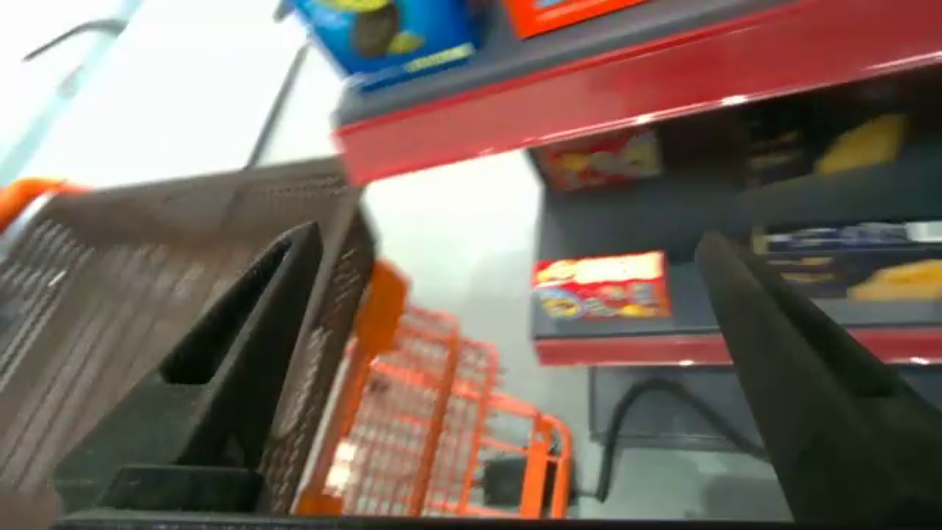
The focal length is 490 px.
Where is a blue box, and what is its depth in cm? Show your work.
Position in the image: (393, 41)
Edges: (323, 44), (479, 44)
Size in pixels = 479 − 323 = 156 px
True size ≈ 9.6 cm
Depth = focal length × true size ÷ size in pixels = 490 × 9.6 ÷ 156 = 30.2 cm
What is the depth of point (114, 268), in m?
0.628
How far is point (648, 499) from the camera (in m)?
0.915
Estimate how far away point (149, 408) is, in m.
0.075
